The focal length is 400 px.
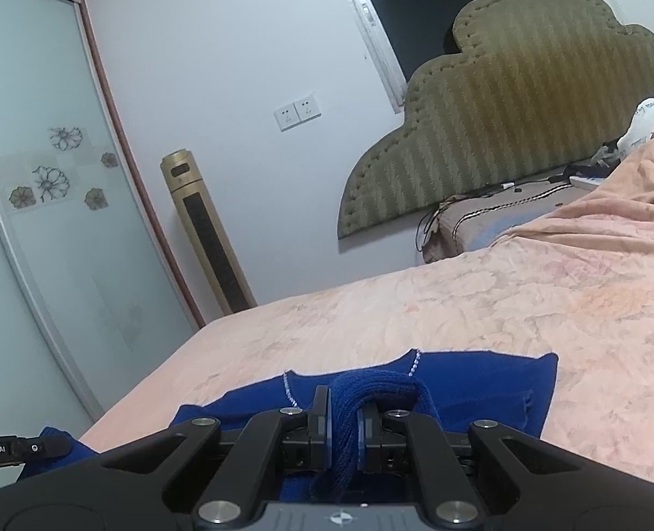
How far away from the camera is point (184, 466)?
6.6 centimetres

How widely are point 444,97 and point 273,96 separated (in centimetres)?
67.3

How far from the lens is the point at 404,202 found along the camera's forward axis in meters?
1.53

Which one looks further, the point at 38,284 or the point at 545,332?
the point at 38,284

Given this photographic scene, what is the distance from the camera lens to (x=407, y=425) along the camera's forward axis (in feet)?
0.29

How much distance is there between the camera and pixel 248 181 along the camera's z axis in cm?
162.3

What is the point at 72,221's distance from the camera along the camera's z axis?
1.19 meters

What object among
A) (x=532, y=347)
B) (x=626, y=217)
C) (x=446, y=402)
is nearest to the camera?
(x=446, y=402)

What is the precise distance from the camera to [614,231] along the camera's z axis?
0.51m

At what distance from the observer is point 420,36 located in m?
1.45

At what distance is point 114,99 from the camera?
1.57 m

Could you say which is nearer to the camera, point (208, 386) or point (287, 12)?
point (208, 386)

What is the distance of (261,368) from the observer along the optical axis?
62.1 centimetres

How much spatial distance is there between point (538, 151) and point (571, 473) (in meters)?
1.65

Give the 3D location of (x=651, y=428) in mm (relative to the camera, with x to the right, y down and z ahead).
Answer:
(249, 119, 214)

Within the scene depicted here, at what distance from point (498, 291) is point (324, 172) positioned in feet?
3.71

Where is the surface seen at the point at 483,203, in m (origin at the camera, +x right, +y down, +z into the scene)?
(0.519, -0.214, 1.267)

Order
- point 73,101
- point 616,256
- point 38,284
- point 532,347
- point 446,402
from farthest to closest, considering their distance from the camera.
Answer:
point 73,101, point 38,284, point 616,256, point 532,347, point 446,402

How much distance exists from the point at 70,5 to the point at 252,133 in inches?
48.32

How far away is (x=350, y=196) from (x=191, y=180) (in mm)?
606

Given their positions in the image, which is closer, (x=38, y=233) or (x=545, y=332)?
(x=545, y=332)

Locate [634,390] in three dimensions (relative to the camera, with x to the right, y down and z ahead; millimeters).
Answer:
(266, 103, 261)

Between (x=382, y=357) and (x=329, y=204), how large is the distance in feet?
3.80
